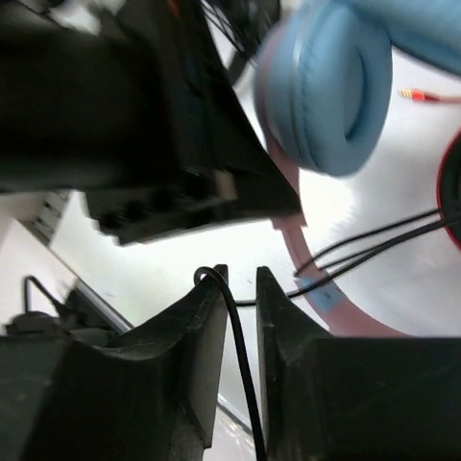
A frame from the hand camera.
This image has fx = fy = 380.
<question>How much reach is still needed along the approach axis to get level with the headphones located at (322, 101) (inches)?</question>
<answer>2.7 in</answer>
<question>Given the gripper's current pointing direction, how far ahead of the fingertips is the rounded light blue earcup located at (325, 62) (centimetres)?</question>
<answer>7.5 cm</answer>
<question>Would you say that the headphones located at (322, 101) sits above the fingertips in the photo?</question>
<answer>yes</answer>
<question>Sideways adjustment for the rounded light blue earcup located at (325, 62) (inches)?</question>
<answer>right: 1.4 in</answer>
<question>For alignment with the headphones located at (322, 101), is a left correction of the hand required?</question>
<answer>no</answer>
